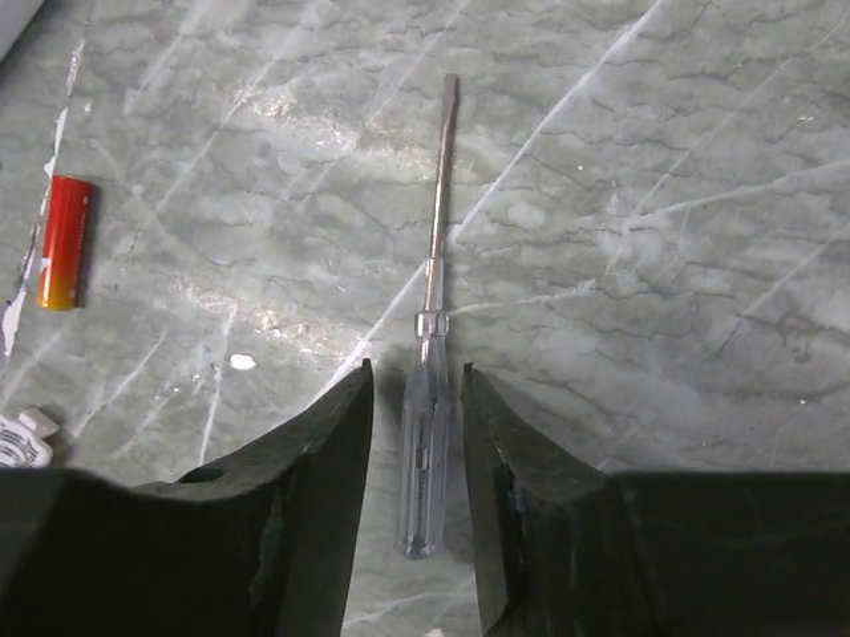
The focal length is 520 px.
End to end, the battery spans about 4.2 cm.
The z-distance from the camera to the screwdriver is 15.4 cm.
